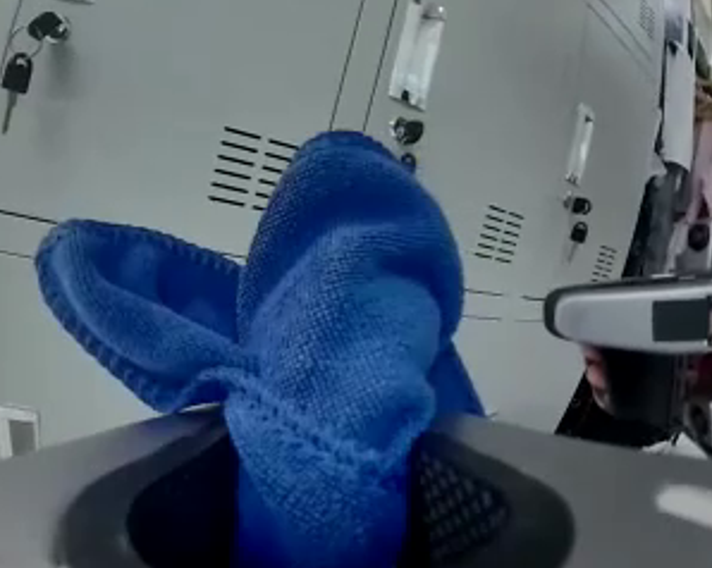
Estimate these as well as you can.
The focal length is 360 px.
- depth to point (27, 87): 0.147 m
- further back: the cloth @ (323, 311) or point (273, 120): point (273, 120)
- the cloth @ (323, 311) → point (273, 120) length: 0.213 m
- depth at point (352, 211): 0.098 m
